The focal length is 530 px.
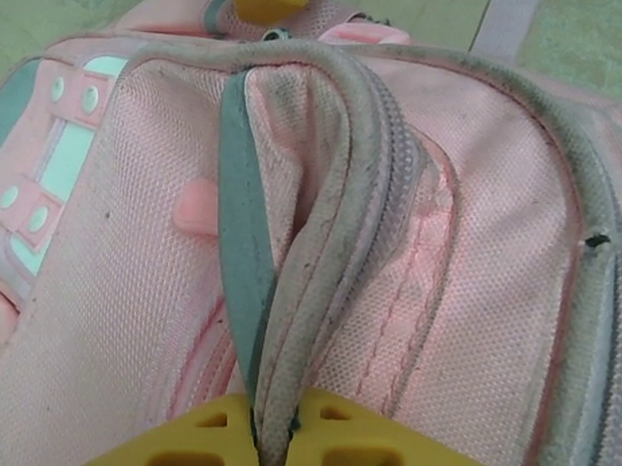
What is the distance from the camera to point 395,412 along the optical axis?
3.86 inches

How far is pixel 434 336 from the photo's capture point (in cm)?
10.1

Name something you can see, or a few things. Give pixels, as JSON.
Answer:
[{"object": "backpack", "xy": [109, 254]}]

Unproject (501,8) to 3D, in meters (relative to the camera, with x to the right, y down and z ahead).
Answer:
(0.113, -0.134, 0.321)

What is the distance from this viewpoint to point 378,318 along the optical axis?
0.331 feet

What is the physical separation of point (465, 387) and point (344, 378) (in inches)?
0.84

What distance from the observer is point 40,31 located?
44.3cm

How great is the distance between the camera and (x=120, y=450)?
0.226 ft

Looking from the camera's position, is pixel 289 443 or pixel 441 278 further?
pixel 441 278

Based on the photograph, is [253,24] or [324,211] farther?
[253,24]

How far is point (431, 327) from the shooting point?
10.2cm

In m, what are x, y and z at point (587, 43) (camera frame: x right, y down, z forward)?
(0.150, -0.103, 0.297)

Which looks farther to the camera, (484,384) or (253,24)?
(253,24)

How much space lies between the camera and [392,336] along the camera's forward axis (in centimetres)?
10.1

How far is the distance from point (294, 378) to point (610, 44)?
29.4 centimetres

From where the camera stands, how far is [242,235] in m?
0.100

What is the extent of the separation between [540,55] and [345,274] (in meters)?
0.270
